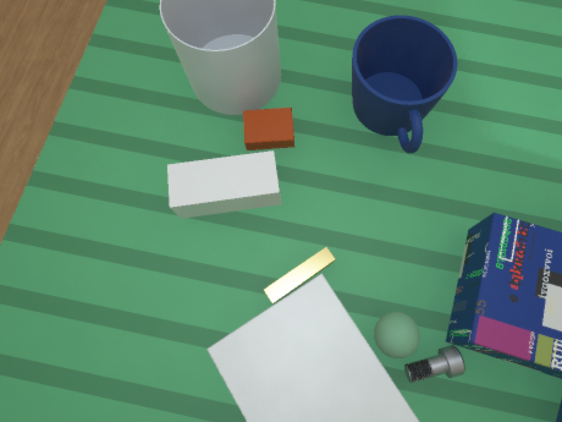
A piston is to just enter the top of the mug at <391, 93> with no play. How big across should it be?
9 cm.
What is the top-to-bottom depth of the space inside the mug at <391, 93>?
7 cm.
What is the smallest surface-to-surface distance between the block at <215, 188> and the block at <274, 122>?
2 cm.
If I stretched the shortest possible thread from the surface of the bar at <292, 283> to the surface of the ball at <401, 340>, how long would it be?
6 cm.
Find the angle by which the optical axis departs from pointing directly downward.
17°.
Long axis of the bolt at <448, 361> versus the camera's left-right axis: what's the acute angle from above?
13°.
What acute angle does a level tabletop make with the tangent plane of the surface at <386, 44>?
84°.
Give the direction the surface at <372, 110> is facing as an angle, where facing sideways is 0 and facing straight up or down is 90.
6°.
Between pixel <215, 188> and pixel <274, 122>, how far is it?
9 cm.
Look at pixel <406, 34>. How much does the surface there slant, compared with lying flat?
85°.
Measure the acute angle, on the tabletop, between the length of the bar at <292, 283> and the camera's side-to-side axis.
34°.
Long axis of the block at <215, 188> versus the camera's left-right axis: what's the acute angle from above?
8°.
